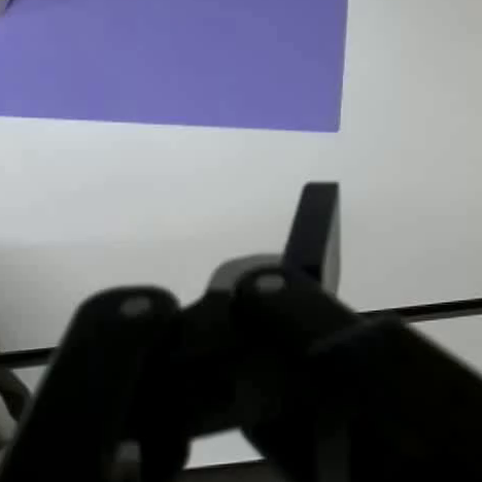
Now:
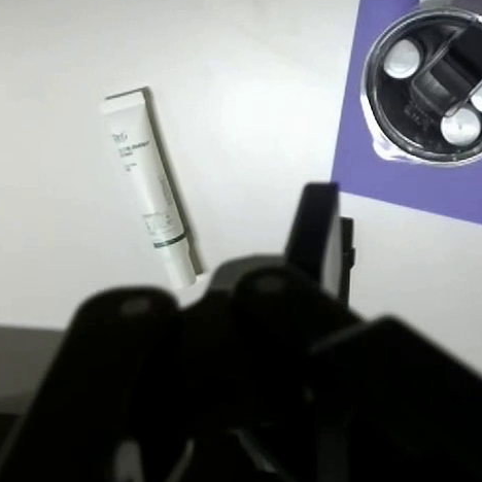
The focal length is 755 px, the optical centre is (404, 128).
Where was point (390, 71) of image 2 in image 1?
out of view
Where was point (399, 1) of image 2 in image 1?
out of view
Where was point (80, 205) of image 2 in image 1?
out of view
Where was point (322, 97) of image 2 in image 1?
out of view
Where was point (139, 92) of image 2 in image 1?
out of view
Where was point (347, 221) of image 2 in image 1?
out of view
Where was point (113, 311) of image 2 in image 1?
on the gripper
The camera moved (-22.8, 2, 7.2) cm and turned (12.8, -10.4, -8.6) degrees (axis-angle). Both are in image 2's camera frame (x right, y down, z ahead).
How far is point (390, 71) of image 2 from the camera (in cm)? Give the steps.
In image 1: out of view, so can't triangulate
Estimated depth ≈ 40.0 cm
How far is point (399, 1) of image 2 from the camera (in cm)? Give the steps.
In image 1: out of view, so can't triangulate
Estimated depth ≈ 48.1 cm
